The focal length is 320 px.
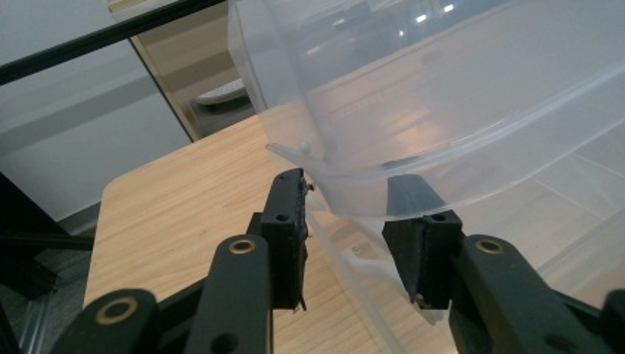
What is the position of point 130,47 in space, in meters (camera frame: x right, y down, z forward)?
(-0.677, -0.476, 1.178)

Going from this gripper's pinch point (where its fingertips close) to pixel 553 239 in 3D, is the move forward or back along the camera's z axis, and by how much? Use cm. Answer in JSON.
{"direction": "forward", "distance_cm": 13.8}

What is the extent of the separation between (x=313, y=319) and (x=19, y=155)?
4.828 feet

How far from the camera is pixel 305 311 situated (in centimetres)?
25.5

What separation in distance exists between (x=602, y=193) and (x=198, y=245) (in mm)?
380

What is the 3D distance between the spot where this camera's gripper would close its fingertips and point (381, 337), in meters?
0.161

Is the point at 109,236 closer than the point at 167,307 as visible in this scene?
No

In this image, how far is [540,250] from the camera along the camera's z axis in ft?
0.813

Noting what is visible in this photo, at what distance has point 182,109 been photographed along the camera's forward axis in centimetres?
138.6

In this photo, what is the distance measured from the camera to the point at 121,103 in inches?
49.46

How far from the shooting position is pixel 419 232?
0.080 m

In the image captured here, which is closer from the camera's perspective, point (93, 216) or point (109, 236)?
point (109, 236)

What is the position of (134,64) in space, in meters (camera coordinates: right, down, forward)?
(-0.677, -0.426, 1.209)

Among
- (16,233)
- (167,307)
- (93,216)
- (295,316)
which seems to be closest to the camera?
(167,307)

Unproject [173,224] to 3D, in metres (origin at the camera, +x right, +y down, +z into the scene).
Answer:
(-0.164, 0.057, 0.374)

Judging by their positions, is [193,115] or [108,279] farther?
[193,115]

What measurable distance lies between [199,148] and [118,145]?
3.465ft

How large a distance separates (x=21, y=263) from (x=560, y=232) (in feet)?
4.985

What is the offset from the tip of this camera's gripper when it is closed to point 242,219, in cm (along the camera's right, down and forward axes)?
(-8.7, 4.0, 23.9)

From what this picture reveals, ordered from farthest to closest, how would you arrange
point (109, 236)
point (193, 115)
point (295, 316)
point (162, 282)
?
point (193, 115) > point (109, 236) > point (162, 282) > point (295, 316)

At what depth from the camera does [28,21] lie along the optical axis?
103.5 cm

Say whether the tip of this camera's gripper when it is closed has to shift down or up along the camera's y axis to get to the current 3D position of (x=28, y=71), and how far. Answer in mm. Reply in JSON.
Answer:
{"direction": "up", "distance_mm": 286}

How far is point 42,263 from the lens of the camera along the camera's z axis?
1298 millimetres

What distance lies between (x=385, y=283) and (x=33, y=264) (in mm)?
1425

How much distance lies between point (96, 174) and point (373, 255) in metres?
1.454

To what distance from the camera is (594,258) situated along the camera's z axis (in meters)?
0.233

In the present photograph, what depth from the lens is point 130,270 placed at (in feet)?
1.108
